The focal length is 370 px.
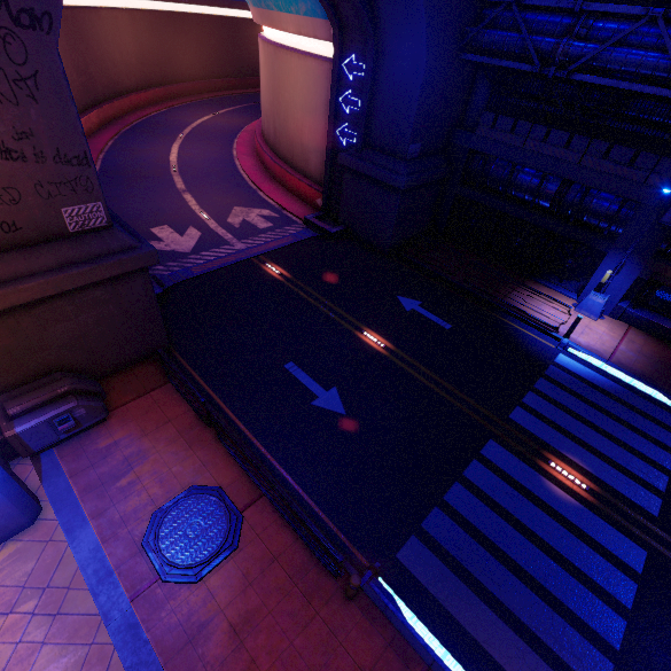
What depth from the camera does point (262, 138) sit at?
30.0m

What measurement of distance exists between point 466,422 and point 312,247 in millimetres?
12406

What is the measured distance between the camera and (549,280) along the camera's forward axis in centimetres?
1909

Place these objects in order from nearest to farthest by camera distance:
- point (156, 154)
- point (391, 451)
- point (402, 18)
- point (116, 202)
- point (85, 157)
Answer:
point (85, 157)
point (391, 451)
point (402, 18)
point (116, 202)
point (156, 154)

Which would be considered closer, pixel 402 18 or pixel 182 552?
pixel 182 552

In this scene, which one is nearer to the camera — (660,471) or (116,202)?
(660,471)

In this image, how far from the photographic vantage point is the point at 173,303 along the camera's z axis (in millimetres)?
15251

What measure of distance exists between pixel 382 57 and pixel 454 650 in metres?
20.8

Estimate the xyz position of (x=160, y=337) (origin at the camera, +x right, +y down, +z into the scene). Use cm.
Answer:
(-593, 9, 1248)

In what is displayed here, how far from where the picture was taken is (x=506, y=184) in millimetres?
18466

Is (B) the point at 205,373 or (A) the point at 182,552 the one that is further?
(B) the point at 205,373

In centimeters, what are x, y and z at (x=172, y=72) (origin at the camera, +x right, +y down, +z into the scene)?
(-1866, -3010, 4274)

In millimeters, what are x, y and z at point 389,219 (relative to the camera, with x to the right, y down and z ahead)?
(2818, -6006, 19163)

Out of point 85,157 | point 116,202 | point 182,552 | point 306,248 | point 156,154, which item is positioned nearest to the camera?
point 182,552

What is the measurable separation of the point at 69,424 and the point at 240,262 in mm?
10723

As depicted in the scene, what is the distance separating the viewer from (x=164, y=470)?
9.67m

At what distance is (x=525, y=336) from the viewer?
16.0 meters

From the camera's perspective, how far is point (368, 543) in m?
8.99

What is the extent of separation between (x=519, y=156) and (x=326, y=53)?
11.4m

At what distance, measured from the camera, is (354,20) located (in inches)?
634

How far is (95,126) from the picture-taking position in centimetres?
3122

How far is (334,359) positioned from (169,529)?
24.3 ft

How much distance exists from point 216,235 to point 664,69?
760 inches
